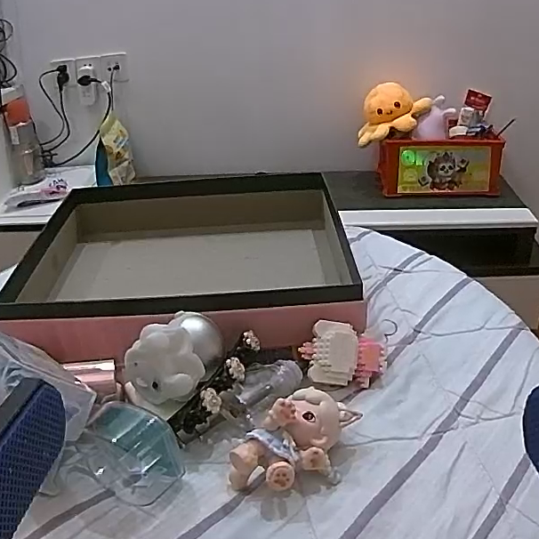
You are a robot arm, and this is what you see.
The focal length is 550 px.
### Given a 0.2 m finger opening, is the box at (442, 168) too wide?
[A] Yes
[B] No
[B]

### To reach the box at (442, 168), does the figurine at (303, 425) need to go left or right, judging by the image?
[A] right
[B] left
[A]

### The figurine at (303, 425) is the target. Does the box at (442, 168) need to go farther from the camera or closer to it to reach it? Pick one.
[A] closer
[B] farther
[A]

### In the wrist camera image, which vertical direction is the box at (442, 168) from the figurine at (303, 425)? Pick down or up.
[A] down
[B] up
[B]

